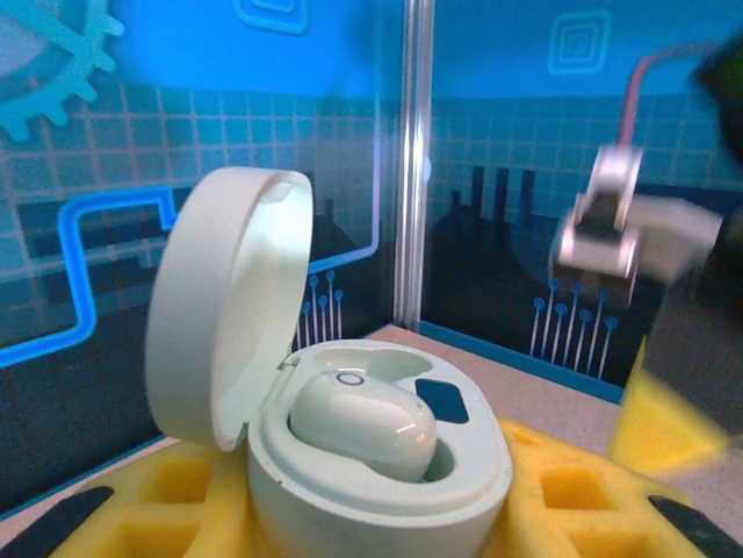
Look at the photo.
How wide is the white earbud at (366, 424), for grasping purposes?
0.5 in
What would a ruler say the white earbud at (366, 424) is, lengthwise?
0.8 in
The white earbud at (366, 424) and the case at (372, 502): distance?
0.4 in
